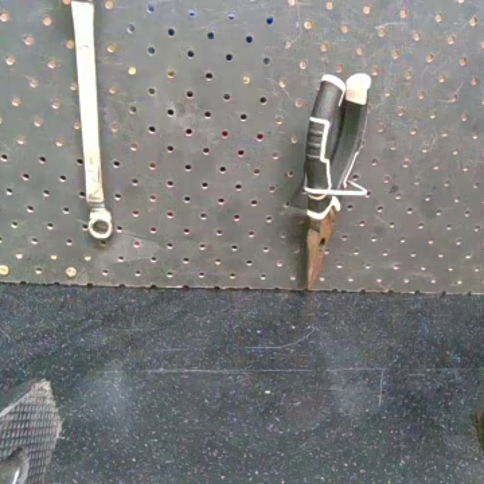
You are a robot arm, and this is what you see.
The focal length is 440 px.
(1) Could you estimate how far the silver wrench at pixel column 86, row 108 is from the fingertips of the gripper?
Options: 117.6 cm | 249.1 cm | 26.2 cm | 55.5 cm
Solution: 26.2 cm
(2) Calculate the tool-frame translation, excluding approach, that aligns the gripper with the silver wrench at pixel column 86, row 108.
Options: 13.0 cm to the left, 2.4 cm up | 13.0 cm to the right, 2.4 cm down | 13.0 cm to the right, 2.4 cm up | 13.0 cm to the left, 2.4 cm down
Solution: 13.0 cm to the left, 2.4 cm up
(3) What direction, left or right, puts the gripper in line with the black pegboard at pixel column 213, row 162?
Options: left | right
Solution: left
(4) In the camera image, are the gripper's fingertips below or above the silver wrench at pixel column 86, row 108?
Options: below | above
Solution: below
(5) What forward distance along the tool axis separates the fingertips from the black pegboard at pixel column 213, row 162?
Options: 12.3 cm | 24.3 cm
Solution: 24.3 cm
